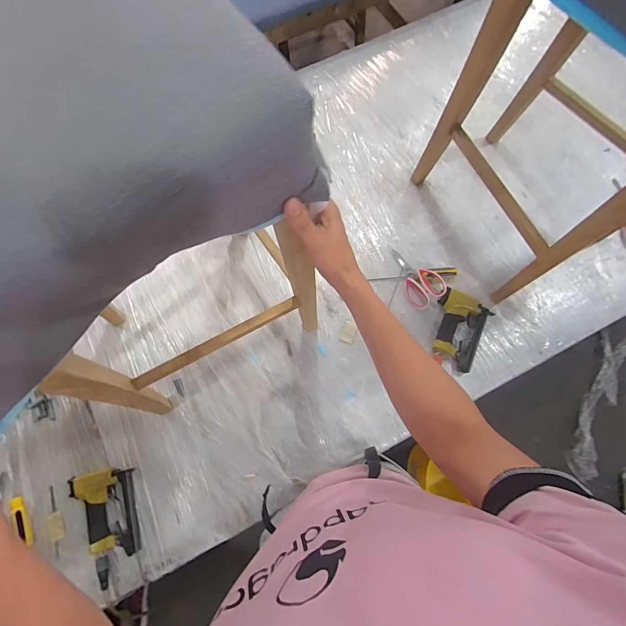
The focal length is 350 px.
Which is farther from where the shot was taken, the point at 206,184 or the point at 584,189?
the point at 584,189

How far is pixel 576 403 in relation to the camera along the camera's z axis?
1365 millimetres

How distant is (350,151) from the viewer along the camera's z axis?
1083mm

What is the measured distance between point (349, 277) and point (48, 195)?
11.33 inches

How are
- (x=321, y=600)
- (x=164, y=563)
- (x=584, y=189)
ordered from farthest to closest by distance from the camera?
(x=584, y=189) → (x=164, y=563) → (x=321, y=600)

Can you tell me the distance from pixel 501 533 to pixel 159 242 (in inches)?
13.59

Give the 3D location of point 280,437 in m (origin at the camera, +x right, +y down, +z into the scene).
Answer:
(-0.078, 0.304, 0.849)

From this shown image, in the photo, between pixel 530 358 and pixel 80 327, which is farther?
pixel 530 358

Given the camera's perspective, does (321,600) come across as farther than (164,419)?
No

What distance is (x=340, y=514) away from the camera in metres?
0.38

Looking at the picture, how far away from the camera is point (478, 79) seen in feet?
2.28

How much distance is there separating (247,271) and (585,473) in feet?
4.89

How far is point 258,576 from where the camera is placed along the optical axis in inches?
14.17

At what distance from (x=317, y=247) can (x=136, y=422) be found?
2.446 feet

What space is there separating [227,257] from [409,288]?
0.51 m

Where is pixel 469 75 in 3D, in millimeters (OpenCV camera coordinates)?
(313, -475, 697)

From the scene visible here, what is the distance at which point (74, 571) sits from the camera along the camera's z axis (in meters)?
0.78

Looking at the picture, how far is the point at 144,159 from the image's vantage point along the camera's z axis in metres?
0.26

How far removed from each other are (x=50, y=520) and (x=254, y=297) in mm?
695

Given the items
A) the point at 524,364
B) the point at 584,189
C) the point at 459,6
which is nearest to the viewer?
the point at 524,364

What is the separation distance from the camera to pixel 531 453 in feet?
4.43

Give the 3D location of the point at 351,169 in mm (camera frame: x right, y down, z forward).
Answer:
(116, -435, 1060)

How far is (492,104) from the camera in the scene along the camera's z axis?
3.490 feet
